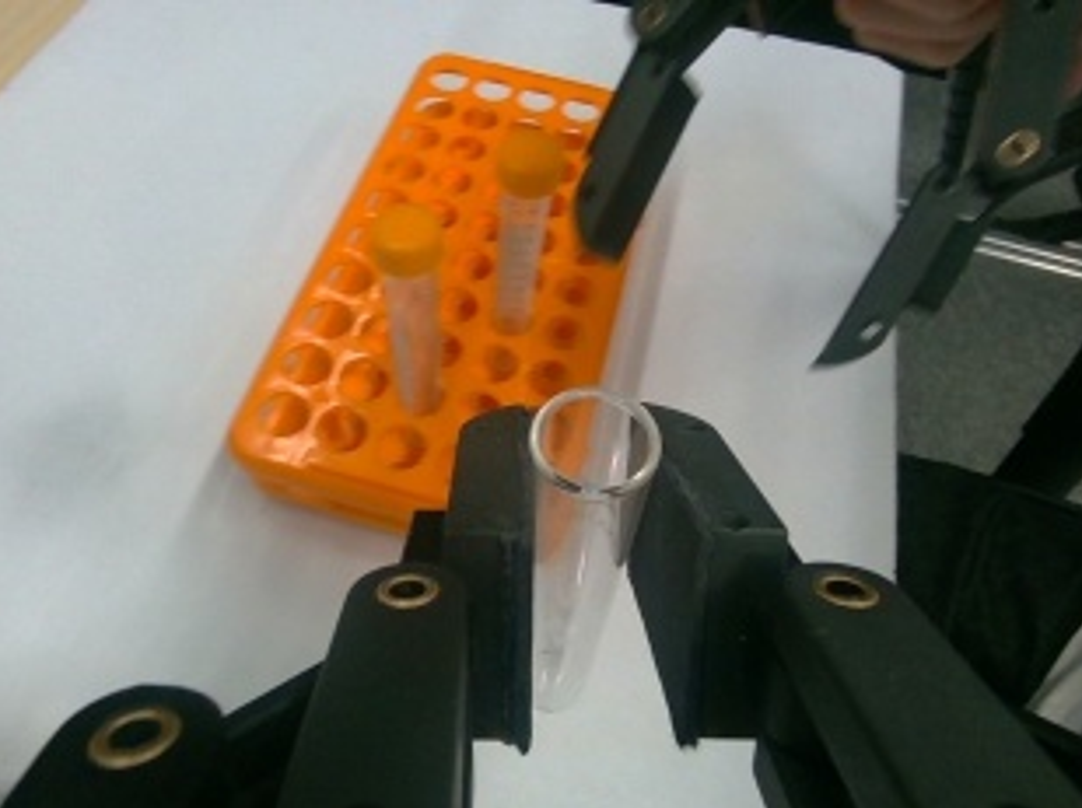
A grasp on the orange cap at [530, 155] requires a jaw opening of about 19 millimeters.
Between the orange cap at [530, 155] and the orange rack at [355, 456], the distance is 118 millimeters.
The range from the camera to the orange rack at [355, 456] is 269 millimeters.
